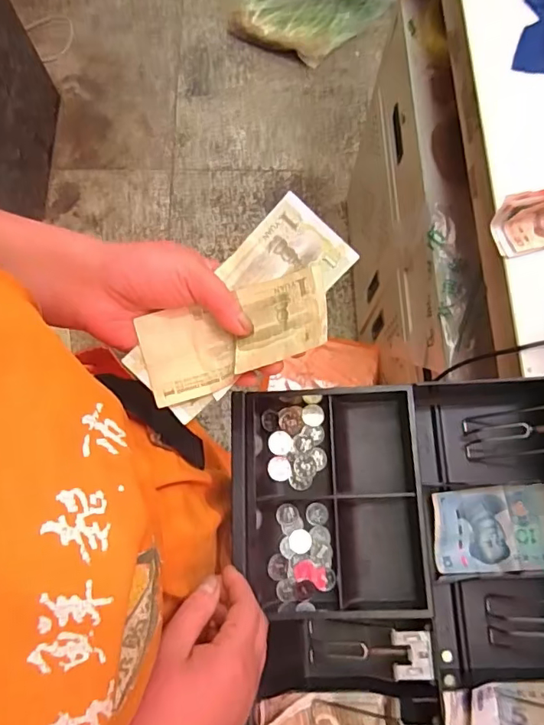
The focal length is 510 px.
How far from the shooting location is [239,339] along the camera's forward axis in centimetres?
34.0

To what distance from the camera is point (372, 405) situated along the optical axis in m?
0.46

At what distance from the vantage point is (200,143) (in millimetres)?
1618

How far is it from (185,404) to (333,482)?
0.555 feet

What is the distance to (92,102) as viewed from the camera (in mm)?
1616

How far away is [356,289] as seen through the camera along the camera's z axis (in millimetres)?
1466

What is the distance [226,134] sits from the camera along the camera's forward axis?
5.261 ft

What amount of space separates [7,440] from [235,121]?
1.61 m

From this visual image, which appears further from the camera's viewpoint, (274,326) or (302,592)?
(302,592)

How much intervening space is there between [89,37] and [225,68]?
0.48 meters

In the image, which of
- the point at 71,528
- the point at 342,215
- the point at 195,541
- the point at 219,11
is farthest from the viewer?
the point at 219,11

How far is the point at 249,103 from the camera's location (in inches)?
63.05

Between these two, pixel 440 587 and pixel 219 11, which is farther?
pixel 219 11

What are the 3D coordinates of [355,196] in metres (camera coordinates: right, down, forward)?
(0.231, -0.458, 1.417)

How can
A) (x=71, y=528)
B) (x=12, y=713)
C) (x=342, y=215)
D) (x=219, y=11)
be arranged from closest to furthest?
(x=12, y=713) → (x=71, y=528) → (x=342, y=215) → (x=219, y=11)

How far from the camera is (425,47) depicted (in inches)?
34.41

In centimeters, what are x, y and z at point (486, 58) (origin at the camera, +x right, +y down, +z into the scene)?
(26.1, -36.9, 62.5)

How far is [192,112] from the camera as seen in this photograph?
167.6 centimetres

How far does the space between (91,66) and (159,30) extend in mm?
278

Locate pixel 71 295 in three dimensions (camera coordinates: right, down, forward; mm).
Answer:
(-120, -40, 309)

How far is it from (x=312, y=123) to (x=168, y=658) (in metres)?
1.57

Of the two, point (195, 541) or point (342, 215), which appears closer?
point (195, 541)

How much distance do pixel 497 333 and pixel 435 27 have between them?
1.977ft
